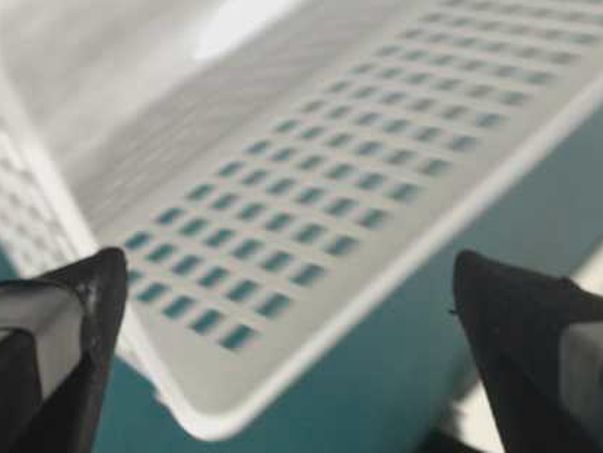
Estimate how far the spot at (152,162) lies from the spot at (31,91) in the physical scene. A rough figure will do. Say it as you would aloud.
Six centimetres.
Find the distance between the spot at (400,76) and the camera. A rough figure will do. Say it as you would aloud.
Thirty-eight centimetres.
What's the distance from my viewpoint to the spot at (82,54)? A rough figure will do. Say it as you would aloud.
Thirty-five centimetres.
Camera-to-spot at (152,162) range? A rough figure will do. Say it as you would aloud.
Thirty-seven centimetres.
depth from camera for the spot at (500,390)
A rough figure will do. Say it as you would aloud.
Fifteen centimetres.
